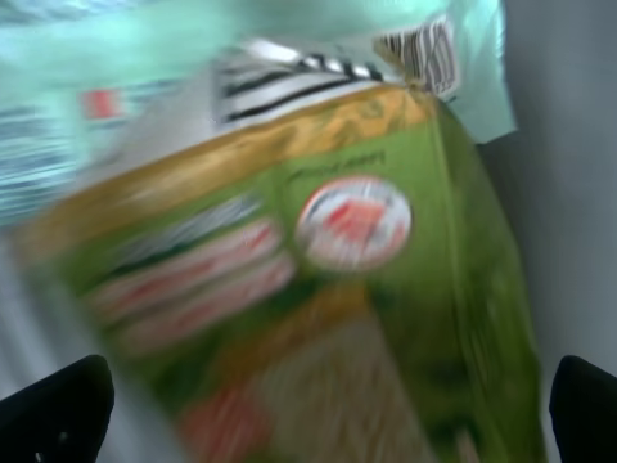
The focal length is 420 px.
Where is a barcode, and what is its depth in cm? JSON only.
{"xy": [420, 46], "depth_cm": 7.9}
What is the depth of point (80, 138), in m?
0.080
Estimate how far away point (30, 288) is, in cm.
11.2
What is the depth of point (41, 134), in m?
0.079
